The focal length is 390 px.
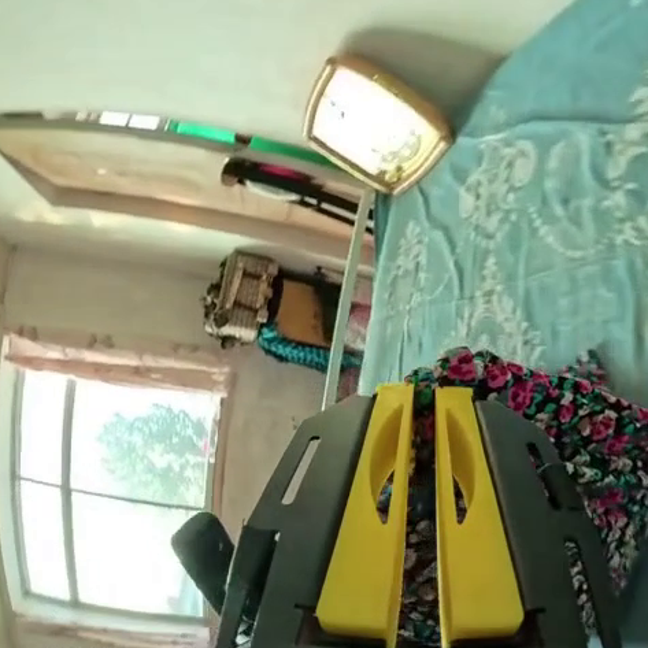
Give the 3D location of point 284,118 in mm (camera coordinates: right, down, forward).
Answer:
(-149, -654, 1176)

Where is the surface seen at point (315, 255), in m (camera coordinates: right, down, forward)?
(-0.057, -0.419, 2.384)

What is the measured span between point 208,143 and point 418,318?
1006 millimetres

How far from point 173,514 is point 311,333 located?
2165 mm

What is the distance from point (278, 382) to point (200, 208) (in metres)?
1.63

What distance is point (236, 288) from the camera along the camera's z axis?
2499 mm

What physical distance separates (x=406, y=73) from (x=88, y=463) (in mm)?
3712

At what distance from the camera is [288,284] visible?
2728 mm

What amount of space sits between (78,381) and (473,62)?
360.3cm

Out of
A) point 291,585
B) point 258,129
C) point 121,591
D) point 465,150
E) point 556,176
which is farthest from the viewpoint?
point 121,591

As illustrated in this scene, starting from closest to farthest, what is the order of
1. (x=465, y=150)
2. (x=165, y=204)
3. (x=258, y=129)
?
1. (x=465, y=150)
2. (x=258, y=129)
3. (x=165, y=204)

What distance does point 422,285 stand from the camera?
89.1 centimetres

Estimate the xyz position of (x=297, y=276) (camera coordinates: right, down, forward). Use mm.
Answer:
(-188, -341, 2777)

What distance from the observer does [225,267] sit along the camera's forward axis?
8.472ft

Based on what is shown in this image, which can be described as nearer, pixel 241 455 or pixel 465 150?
pixel 465 150

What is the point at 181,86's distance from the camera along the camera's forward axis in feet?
3.53

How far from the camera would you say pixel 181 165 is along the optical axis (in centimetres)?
155.5

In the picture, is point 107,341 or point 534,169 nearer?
point 534,169

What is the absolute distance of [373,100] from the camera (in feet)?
2.97

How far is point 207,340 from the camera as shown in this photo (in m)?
3.19

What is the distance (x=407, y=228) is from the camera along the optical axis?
1077mm

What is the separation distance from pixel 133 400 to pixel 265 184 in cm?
258.1

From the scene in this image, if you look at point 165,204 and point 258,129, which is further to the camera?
point 165,204
